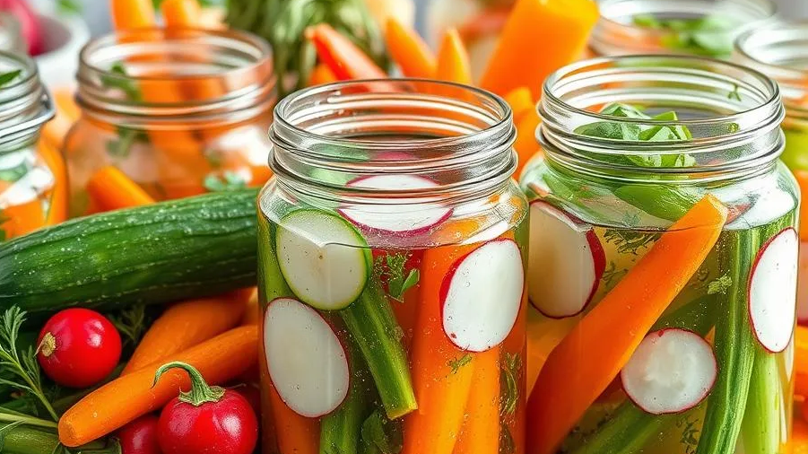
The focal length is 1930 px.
Tell me how far into the scene the carrot stick at [434, 389] sits, measured from the camera.
The carrot stick at [434, 389] lies at roughly 0.549 meters from the camera.
How far from the clear glass jar at [391, 308] is the whole carrot at [152, 393]?
Straight-line distance, the whole carrot at [152, 393] to the clear glass jar at [391, 308]: 0.086 meters.
how far apart the cucumber at [127, 257] and the glass mason jar at [661, 287]
The direct distance between the cucumber at [127, 257] and the glass mason jar at [661, 287] works out to 0.173 meters.
Measure the carrot stick at [434, 389] to the baby carrot at [615, 329], straight line.
Taking depth into account, the carrot stick at [434, 389] and the baby carrot at [615, 329] are 0.055 meters apart.
Can you tell how far the glass mason jar at [661, 287] is from the camera?
The z-distance from the camera to the glass mason jar at [661, 287] is 0.547 meters.
